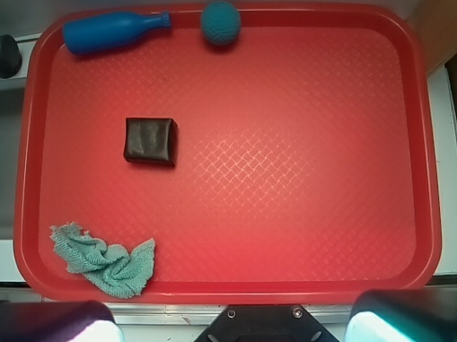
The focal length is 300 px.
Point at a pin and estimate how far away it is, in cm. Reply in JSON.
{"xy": [110, 31], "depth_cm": 30.9}
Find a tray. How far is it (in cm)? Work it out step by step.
Location: (309, 172)
Edge pixels: (19, 154), (434, 154)
Size in the image = 434 - 19 = 415 px
Physical size ≈ 43.8 cm
Distance from the camera = focal length · physical size / size in the image = 300 · 43.8 / 415 = 31.7 cm
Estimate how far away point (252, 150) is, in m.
0.313
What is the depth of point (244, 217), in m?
0.306
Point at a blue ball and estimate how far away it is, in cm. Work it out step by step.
Location: (219, 21)
Edge pixels: (200, 23), (241, 23)
Size in the image = 241 - 200 = 41 px
Physical size ≈ 4.3 cm
Distance from the camera = focal length · physical size / size in the image = 300 · 4.3 / 41 = 31.5 cm
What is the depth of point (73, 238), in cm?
29.4
